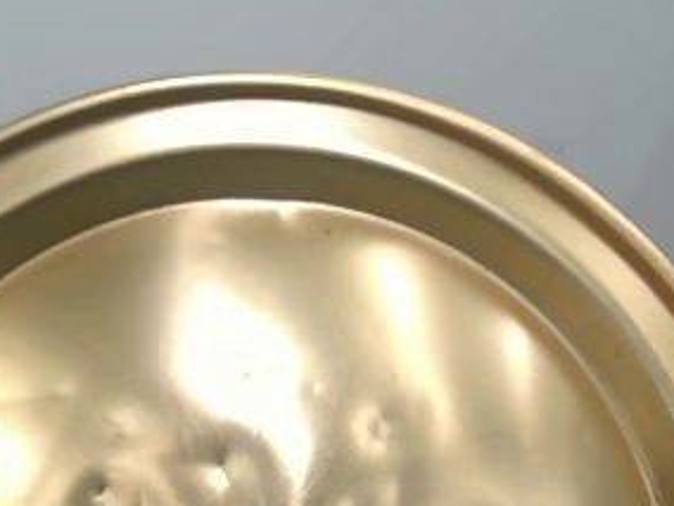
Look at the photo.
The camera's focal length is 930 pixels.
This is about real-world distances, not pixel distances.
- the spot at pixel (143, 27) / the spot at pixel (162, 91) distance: 245 millimeters
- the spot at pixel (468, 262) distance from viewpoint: 154 millimeters
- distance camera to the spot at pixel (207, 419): 146 millimeters
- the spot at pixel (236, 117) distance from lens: 155 millimeters
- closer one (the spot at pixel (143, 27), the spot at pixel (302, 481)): the spot at pixel (302, 481)
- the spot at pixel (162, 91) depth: 156 millimeters
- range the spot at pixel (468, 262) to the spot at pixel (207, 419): 50 millimeters
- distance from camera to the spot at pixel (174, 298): 153 millimeters
